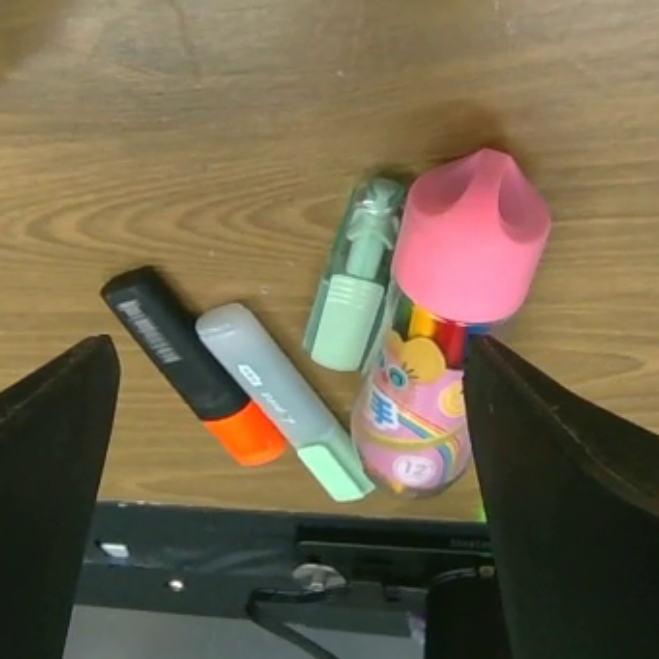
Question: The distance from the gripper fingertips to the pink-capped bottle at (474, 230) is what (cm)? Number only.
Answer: 7.9

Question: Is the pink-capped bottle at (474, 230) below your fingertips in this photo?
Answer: no

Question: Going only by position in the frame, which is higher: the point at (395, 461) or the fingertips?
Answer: the fingertips

